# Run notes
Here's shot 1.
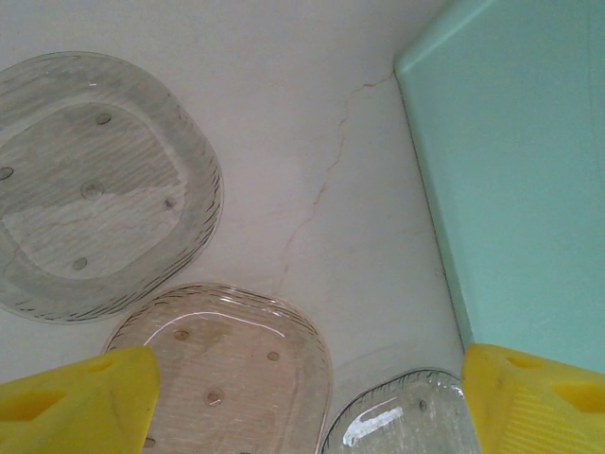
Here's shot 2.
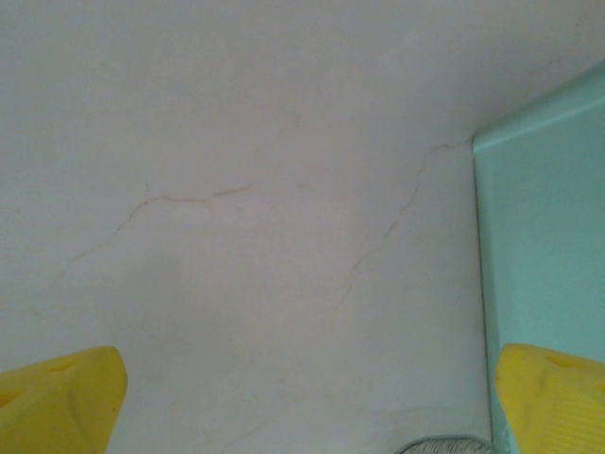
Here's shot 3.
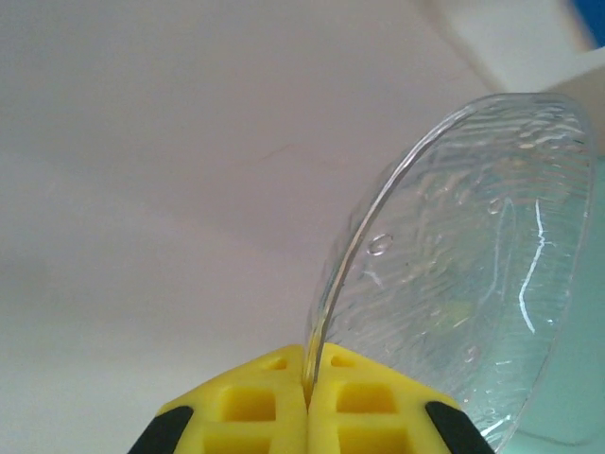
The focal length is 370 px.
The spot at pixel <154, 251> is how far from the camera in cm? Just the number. 24.8
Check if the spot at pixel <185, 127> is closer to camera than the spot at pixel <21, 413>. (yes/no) no
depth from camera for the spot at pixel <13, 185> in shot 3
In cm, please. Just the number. 20.5
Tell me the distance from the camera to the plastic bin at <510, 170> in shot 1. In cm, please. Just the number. 22.1
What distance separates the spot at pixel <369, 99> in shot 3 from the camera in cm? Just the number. 39.9
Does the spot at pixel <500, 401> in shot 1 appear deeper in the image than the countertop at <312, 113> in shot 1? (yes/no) no
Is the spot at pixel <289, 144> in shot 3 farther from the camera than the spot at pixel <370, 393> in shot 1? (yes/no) yes
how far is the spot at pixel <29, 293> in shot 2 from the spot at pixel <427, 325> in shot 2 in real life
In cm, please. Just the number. 27.8
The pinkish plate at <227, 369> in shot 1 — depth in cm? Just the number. 24.3
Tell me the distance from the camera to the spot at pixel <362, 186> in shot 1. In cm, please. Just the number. 28.8
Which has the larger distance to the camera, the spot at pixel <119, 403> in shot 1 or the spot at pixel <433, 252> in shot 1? spot at pixel <433, 252> in shot 1
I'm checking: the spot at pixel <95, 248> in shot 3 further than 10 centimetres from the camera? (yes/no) yes
